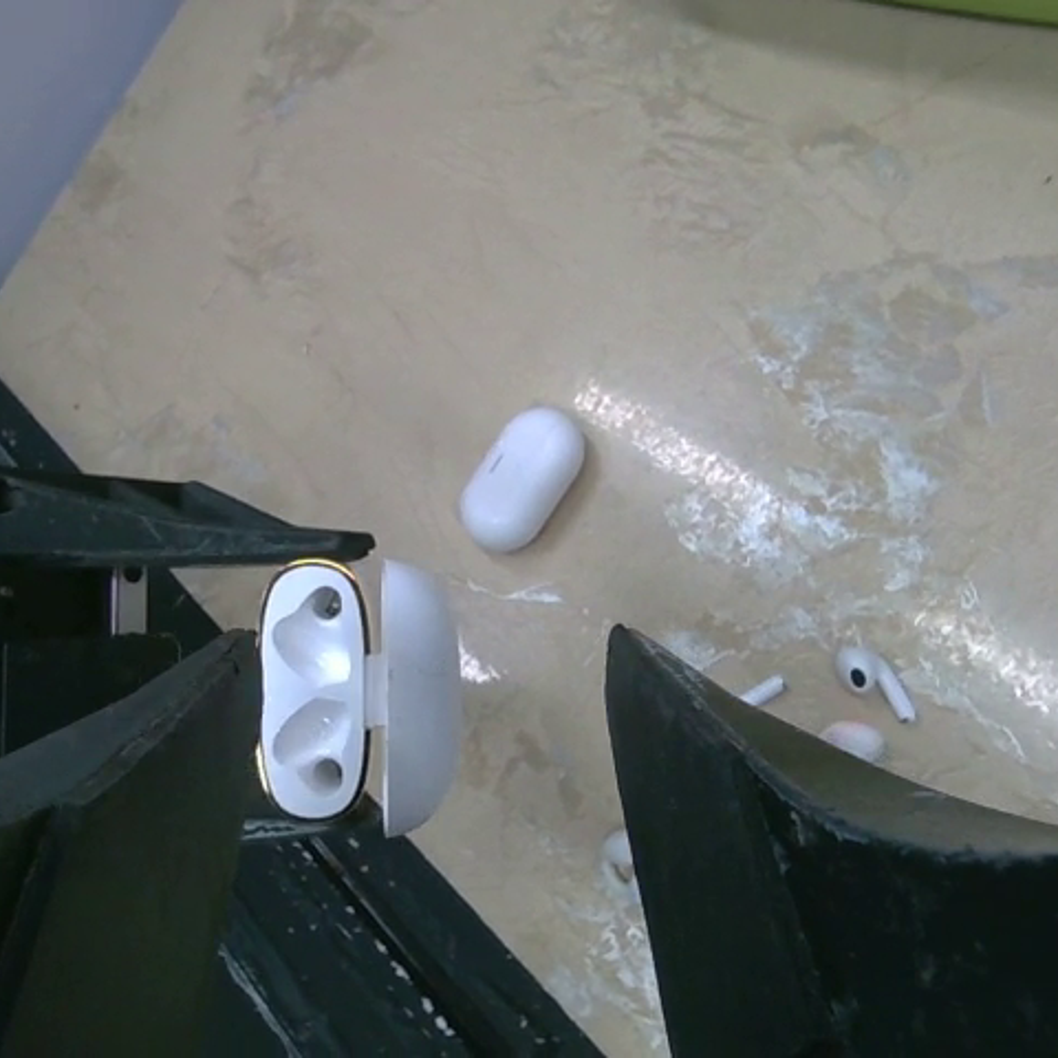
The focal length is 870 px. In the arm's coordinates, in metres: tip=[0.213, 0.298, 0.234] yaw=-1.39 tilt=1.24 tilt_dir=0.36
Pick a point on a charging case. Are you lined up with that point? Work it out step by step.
Charging case: pixel (360, 671)
Spot straight below the gripper: (704, 745)
Gap right in the picture ≈ -0.024 m
Gap up in the picture ≈ 0.000 m
Picture right, in the arm's axes = (cos(yaw), sin(yaw)) = (cos(-1.39), sin(-1.39)) = (0.180, -0.984)
Picture up, in the arm's axes = (-sin(yaw), cos(yaw)) = (0.984, 0.180)
Move = gap right × picture right + gap up × picture up = -0.024 × (0.180, -0.984) + 0.000 × (0.984, 0.180) = (-0.004, 0.024) m
Goal = tip + move = (0.213, 0.298) + (-0.004, 0.024) = (0.209, 0.322) m
Distance to move = √((-0.004)² + 0.024²) = 0.024 m
Lined up (within 0.02 m)? 0.024 ≥ 0.02, so no
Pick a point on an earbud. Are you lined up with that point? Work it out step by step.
Earbud: pixel (865, 671)
Spot straight below the gripper: (704, 745)
Gap right in the picture ≈ 0.060 m
Gap up in the picture ≈ 0.021 m
Picture right, in the arm's axes = (cos(yaw), sin(yaw)) = (cos(-1.39), sin(-1.39)) = (0.180, -0.984)
Picture up, in the arm's axes = (-sin(yaw), cos(yaw)) = (0.984, 0.180)
Move = gap right × picture right + gap up × picture up = 0.060 × (0.180, -0.984) + 0.021 × (0.984, 0.180) = (0.031, -0.055) m
Goal = tip + move = (0.213, 0.298) + (0.031, -0.055) = (0.244, 0.243) m
Distance to move = √(0.031² + (-0.055)²) = 0.063 m
Lined up (within 0.02 m)? 0.063 ≥ 0.02, so no
